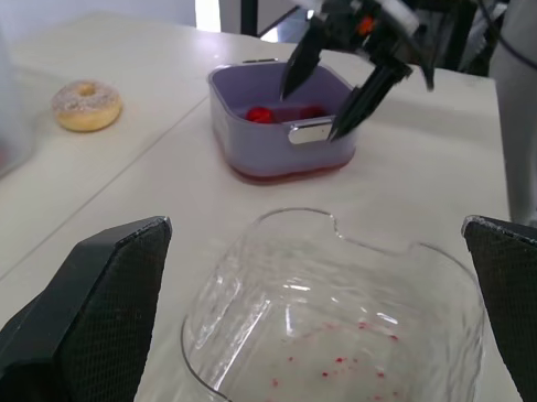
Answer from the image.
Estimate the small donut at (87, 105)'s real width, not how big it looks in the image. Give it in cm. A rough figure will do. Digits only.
8
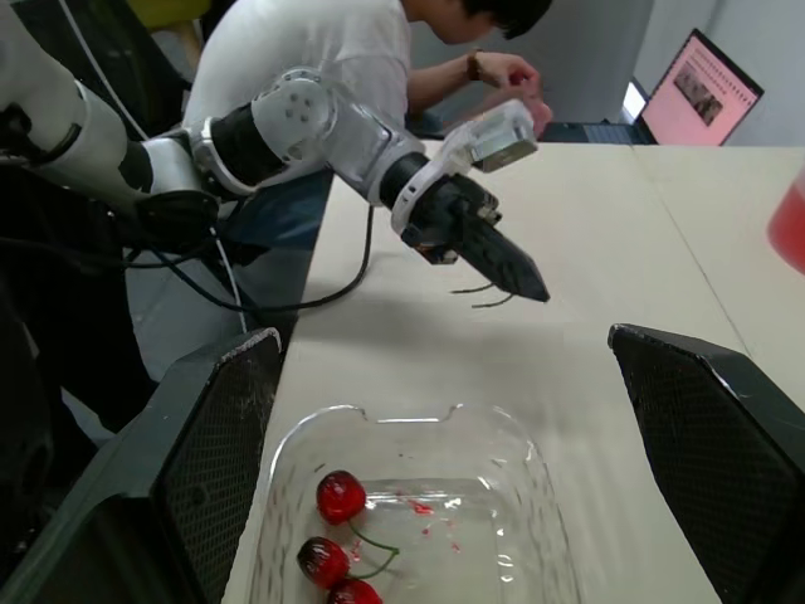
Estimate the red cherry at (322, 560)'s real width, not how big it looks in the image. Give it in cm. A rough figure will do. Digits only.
3
